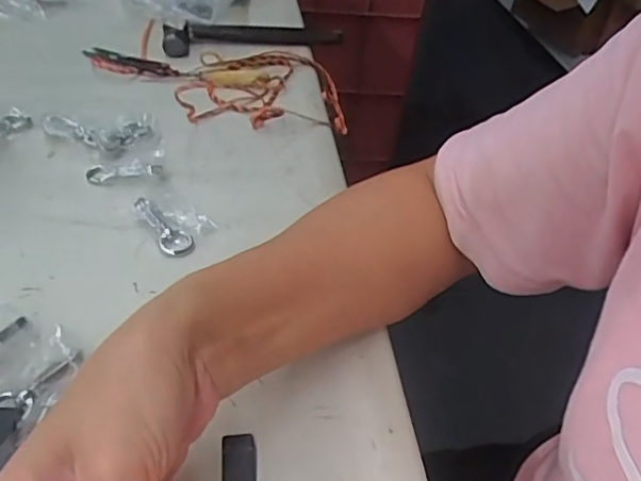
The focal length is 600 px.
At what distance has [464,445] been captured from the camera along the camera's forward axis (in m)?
0.50

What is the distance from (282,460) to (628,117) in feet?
0.72

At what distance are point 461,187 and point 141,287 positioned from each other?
0.20 metres

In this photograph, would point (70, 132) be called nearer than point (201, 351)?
No

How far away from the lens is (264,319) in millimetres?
287

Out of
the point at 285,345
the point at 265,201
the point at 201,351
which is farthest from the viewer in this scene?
the point at 265,201

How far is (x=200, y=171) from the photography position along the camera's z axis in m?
0.48

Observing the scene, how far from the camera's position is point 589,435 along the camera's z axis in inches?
9.78

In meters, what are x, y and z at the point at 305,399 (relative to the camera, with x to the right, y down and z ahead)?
(-0.008, 0.085, 0.321)

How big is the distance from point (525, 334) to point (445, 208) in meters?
0.18

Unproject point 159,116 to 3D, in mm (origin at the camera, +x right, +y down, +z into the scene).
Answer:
(-139, -107, 520)

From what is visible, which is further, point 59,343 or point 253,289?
point 59,343

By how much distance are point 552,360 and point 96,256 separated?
0.36 metres

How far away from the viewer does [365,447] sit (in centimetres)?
30.1

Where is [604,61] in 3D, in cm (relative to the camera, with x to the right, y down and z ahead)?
(13.2, -8.3, 28.0)

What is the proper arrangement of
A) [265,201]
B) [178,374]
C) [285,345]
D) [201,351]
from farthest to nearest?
[265,201] → [285,345] → [201,351] → [178,374]

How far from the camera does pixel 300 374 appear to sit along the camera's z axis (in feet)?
1.09

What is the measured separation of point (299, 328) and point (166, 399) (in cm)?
9.2

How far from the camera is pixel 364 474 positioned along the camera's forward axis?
0.952ft

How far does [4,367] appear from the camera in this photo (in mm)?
304

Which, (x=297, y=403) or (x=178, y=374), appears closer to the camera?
(x=178, y=374)

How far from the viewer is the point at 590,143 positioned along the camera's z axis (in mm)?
269

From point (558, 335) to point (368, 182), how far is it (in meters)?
0.22
